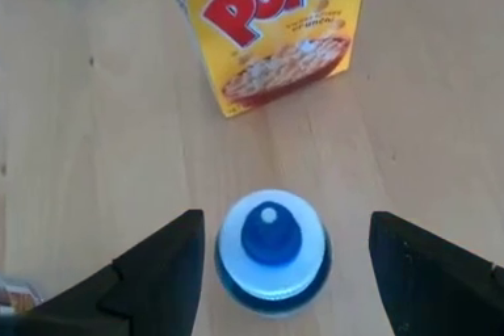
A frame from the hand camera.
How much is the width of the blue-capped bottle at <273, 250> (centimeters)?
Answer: 3
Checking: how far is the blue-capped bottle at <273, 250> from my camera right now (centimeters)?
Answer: 10
